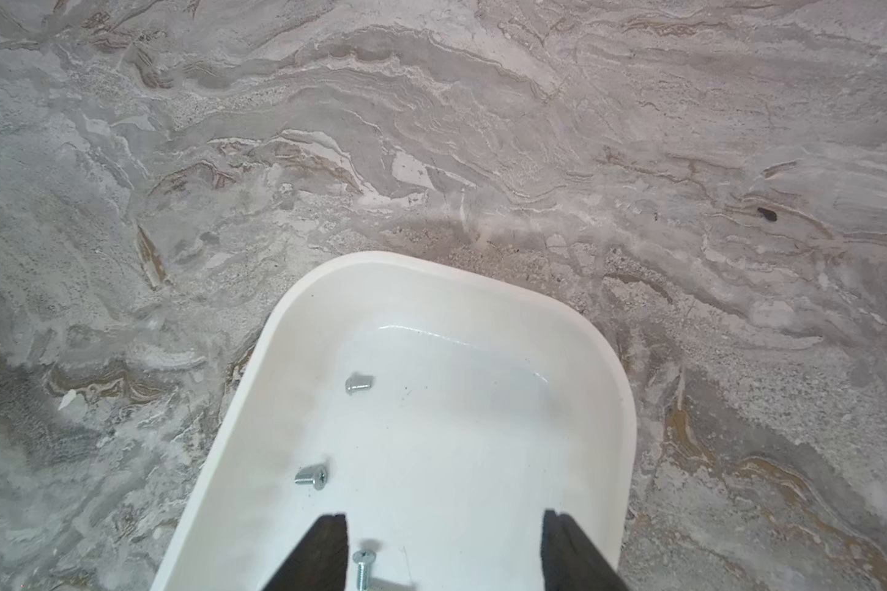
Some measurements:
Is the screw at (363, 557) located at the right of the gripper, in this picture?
no
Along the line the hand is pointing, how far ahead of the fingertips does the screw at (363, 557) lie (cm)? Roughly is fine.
Roughly 7 cm.
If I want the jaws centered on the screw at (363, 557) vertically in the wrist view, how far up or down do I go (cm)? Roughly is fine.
It's 12 cm down.
